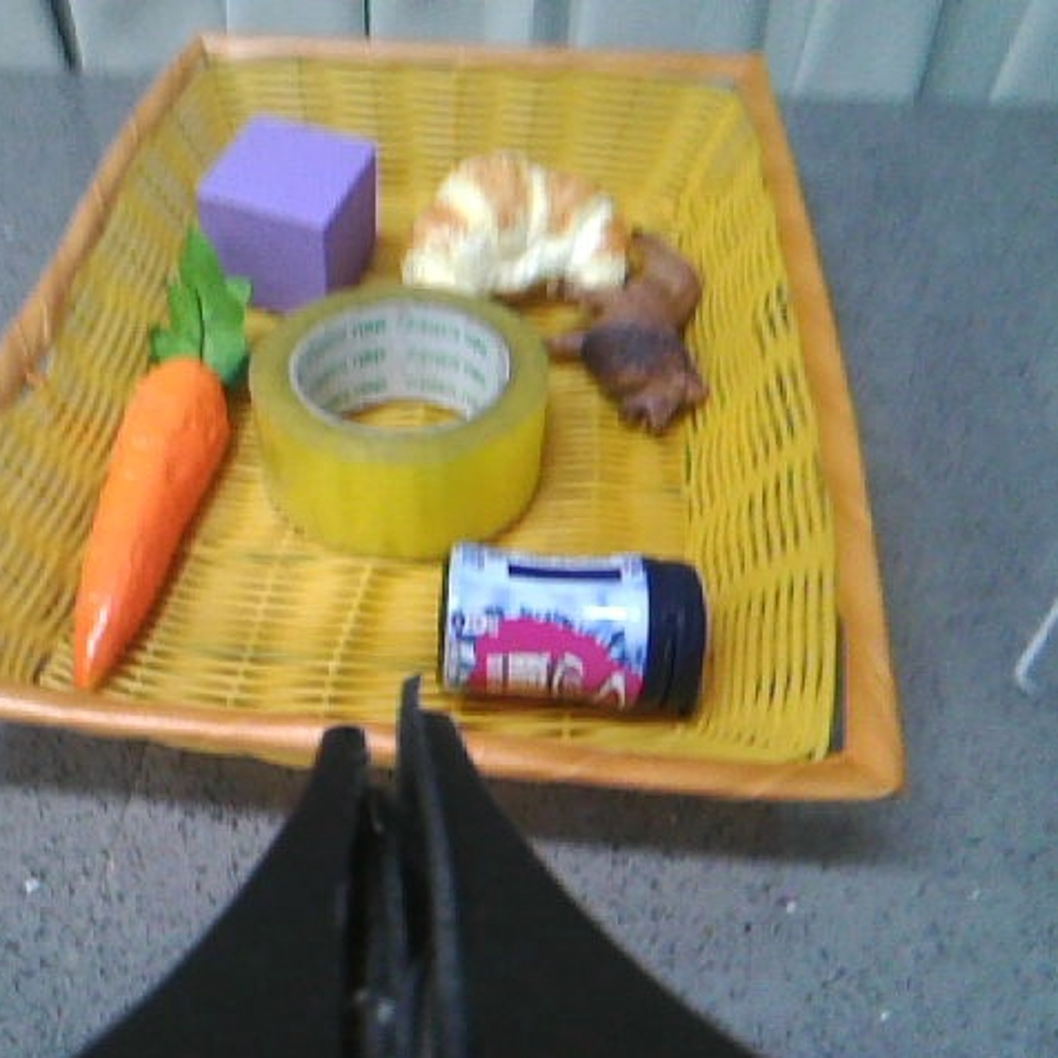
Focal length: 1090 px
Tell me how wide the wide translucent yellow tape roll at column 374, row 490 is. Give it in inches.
~4.0 in.
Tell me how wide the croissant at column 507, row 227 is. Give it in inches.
~2.4 in.
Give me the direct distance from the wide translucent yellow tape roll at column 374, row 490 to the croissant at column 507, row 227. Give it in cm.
~15.9 cm.
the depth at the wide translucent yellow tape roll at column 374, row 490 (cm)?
~37.5 cm.
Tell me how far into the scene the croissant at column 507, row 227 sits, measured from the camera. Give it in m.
~0.470 m.
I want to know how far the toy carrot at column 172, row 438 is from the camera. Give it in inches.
~15.8 in.
